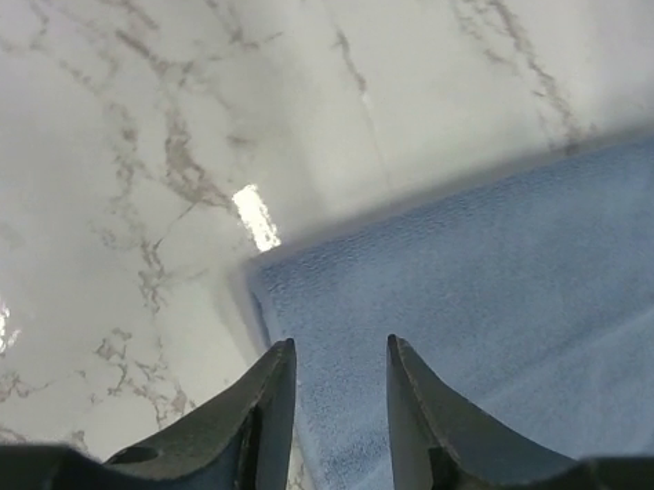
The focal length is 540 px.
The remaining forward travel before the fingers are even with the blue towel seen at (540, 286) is 3 inches.
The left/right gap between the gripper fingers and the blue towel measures 4 inches to the right.
